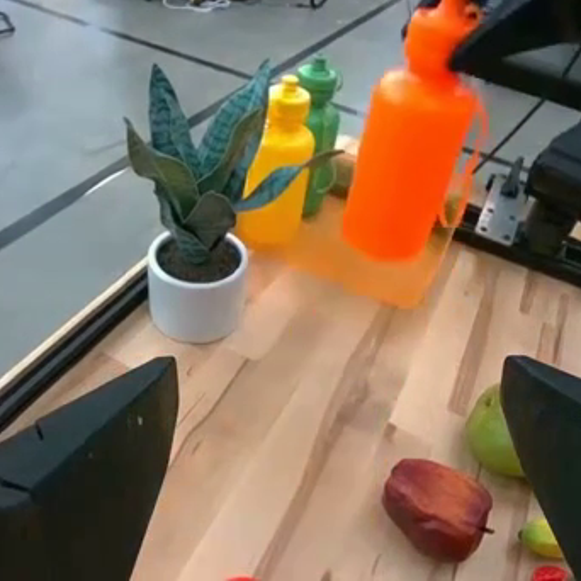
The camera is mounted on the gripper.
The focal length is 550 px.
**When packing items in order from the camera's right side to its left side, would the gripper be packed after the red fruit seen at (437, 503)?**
Yes.

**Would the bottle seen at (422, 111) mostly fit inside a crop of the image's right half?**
Yes.

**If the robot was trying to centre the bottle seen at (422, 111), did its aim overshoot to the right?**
No.

